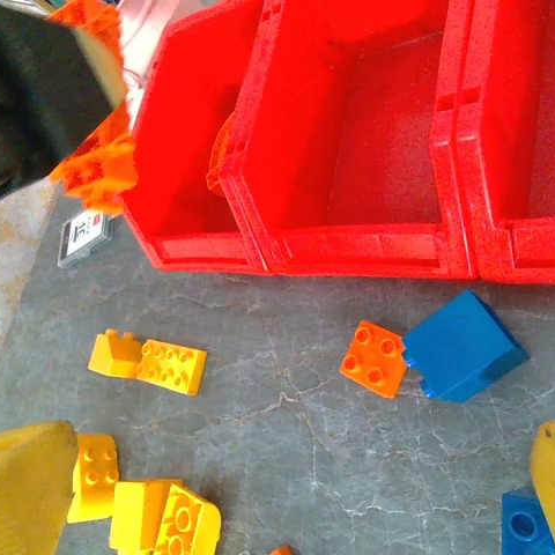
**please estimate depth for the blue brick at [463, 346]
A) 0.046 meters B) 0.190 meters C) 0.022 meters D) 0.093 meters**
B) 0.190 meters

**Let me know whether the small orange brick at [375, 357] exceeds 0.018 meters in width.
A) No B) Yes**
B) Yes

